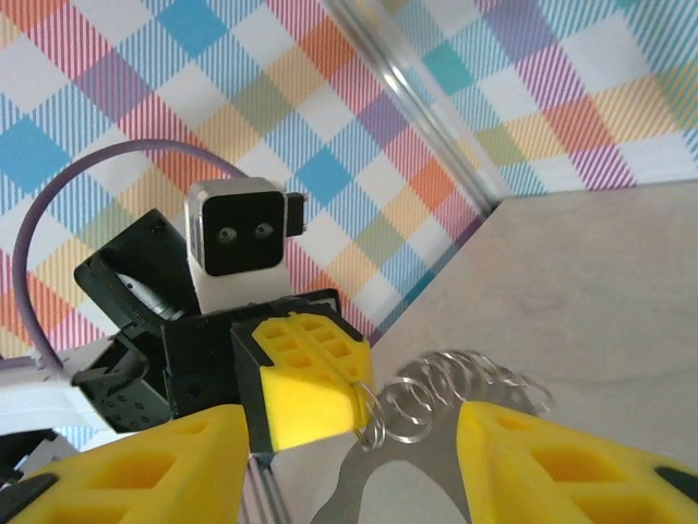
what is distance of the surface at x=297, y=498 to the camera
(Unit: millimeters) About 650 mm.
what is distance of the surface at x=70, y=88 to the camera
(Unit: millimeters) About 684 mm.
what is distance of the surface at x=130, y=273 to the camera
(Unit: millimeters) About 254 mm.
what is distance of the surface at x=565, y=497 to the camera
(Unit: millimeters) About 57 mm.
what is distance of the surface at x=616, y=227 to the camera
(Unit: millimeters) About 614 mm.
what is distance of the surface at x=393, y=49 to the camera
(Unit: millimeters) About 832 mm.
